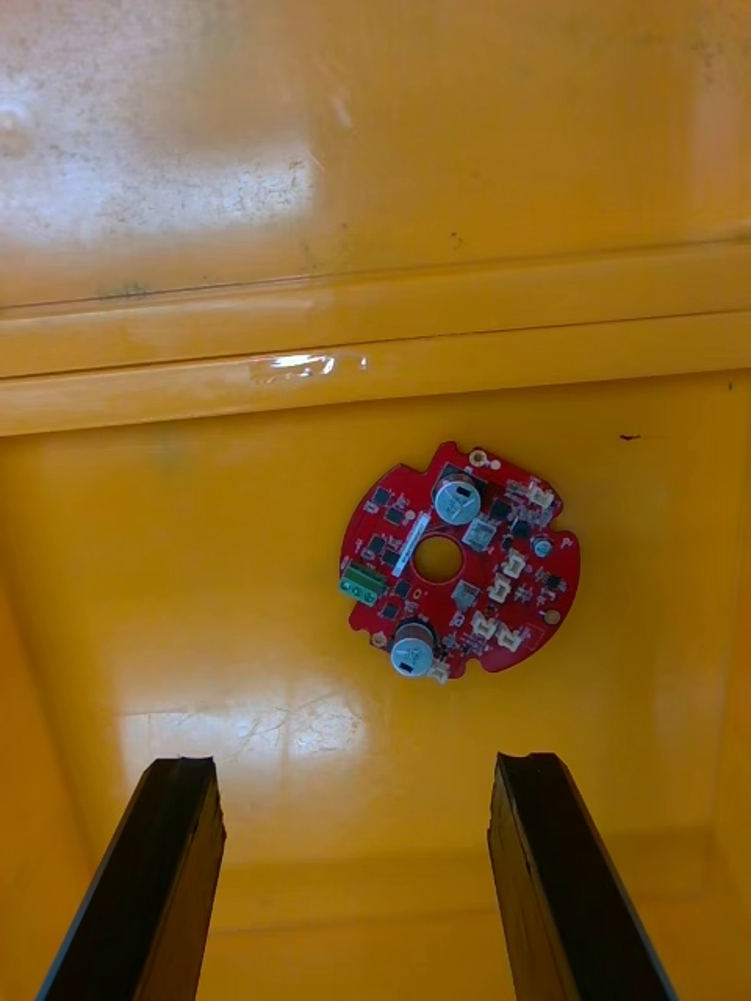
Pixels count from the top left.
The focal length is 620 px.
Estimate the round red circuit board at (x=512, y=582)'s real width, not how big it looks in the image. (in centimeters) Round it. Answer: 9
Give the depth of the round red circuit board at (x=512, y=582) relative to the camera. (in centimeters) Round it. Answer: 24
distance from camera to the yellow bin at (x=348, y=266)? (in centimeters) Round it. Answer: 22
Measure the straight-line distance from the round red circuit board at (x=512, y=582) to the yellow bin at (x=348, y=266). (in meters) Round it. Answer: 0.13
